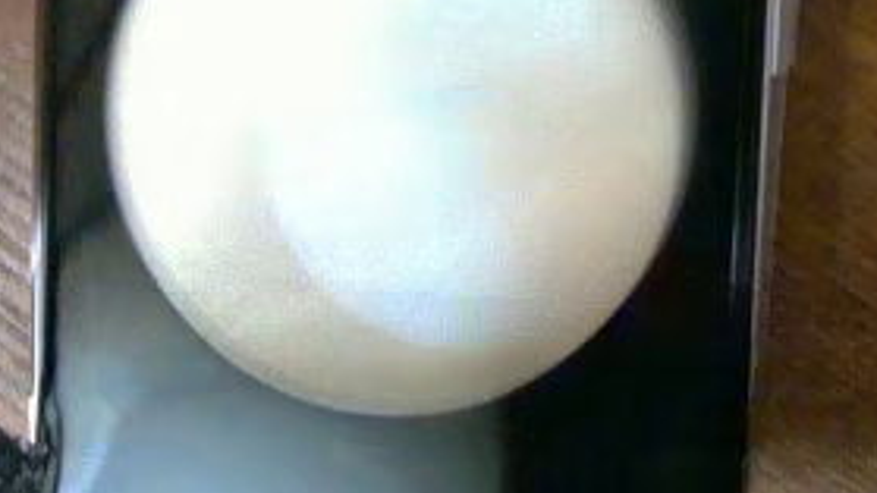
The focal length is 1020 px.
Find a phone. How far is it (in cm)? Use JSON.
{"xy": [403, 309], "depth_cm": 9.7}
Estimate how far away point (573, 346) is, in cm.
9.6
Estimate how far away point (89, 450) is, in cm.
10.3
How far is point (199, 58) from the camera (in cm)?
9.9
